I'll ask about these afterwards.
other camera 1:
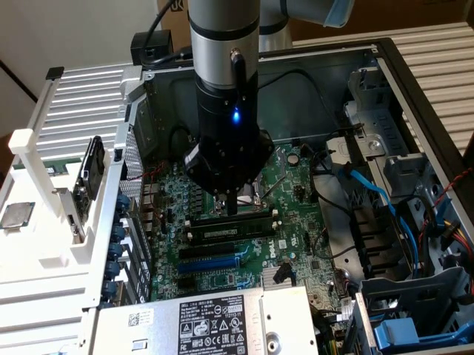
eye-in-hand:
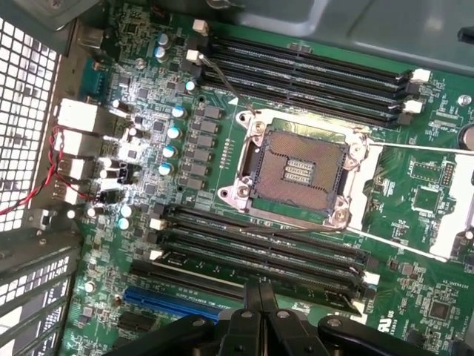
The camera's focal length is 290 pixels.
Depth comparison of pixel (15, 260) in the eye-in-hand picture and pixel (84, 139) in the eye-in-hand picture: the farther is pixel (84, 139) in the eye-in-hand picture.
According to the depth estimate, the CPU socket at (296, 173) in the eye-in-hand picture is 8.2 in from the camera.
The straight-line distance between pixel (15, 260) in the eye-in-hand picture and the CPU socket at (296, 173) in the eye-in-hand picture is 7.1 in.
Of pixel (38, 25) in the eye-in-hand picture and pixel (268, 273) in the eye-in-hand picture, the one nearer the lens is pixel (38, 25) in the eye-in-hand picture.
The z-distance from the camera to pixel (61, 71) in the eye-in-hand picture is 7.2 in.
